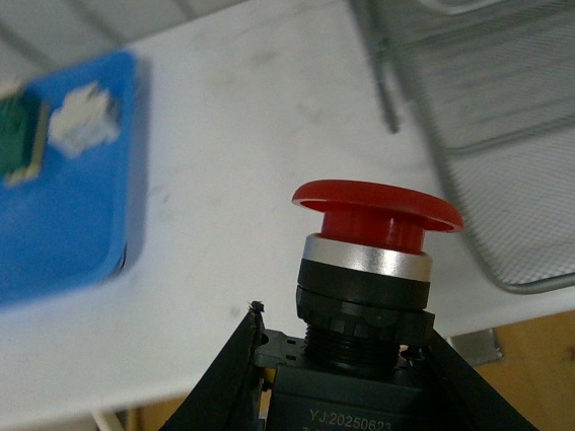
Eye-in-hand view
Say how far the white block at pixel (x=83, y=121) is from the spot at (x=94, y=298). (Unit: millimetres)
207 millimetres
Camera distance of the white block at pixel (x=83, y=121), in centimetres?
45.9 centimetres
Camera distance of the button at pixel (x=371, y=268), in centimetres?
7.6 centimetres
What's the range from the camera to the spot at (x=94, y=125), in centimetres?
46.1 centimetres
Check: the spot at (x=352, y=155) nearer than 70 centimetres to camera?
yes
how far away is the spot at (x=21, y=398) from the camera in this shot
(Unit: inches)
13.8 inches
